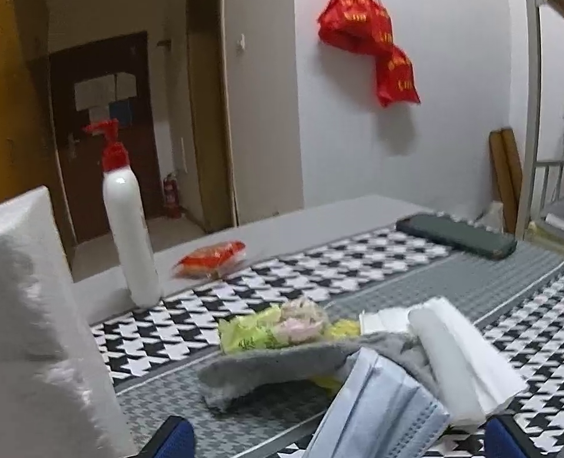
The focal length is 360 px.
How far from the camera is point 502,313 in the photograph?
28.1 centimetres

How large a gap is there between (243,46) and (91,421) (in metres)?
1.905

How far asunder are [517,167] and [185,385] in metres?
2.456

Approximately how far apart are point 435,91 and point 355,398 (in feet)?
6.276

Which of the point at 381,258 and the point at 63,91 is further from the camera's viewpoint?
the point at 63,91

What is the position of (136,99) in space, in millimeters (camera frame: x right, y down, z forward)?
(-1529, -1412, 3418)

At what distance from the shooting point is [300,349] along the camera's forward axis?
186 millimetres

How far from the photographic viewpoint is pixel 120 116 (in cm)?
339.3

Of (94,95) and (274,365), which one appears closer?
(274,365)

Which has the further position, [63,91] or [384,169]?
[63,91]

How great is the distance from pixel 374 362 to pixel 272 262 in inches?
11.84

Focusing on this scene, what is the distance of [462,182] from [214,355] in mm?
2053

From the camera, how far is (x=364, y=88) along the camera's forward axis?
4.902ft

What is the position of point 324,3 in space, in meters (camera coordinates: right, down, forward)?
(0.129, -0.955, 1.298)

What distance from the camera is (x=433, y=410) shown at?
0.127 metres

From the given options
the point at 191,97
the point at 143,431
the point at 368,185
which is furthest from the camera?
the point at 191,97

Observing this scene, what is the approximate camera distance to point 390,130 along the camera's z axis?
161.8cm

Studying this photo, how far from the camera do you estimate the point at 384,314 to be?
262 millimetres

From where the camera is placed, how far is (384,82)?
4.817ft

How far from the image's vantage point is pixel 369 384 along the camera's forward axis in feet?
0.441

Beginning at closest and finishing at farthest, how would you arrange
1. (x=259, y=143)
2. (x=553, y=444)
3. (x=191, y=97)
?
(x=553, y=444) → (x=259, y=143) → (x=191, y=97)

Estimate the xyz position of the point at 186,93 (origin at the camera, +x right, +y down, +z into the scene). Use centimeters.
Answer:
(-79.6, -113.5, 278.3)

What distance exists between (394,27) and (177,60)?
2.072 metres
